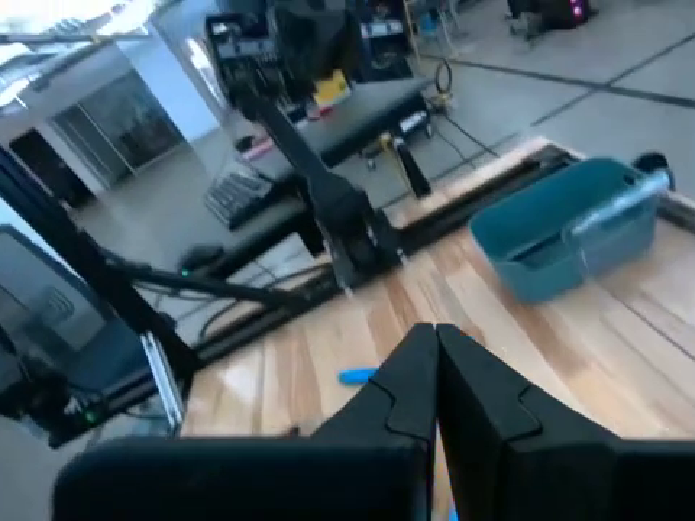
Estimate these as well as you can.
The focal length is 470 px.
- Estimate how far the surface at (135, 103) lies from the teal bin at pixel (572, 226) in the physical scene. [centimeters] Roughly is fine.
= 574
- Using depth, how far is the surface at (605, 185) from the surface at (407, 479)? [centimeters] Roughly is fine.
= 66
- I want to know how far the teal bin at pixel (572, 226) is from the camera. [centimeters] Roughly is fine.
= 50
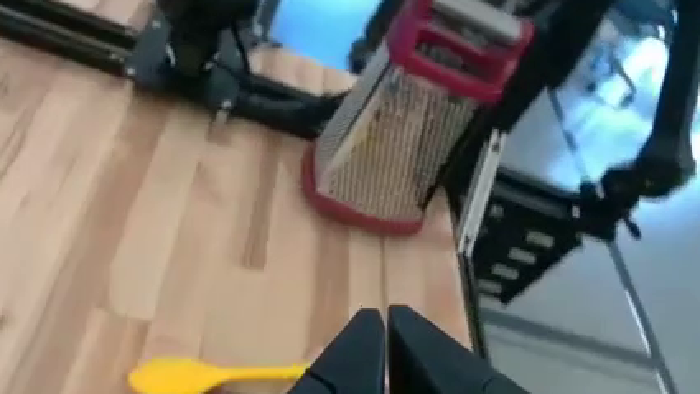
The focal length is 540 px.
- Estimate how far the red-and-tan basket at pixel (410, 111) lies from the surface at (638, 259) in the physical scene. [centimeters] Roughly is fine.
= 231
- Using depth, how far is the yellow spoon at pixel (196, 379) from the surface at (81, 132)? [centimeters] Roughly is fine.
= 29
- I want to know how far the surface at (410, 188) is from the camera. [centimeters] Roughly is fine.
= 60
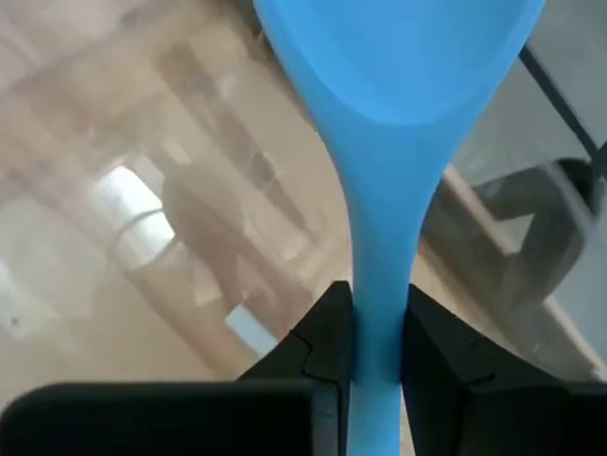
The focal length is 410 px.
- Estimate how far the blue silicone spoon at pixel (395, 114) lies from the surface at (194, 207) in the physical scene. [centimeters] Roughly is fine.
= 12
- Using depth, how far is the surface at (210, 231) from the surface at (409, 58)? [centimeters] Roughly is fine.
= 12
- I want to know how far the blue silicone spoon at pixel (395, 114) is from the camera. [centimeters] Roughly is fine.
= 7
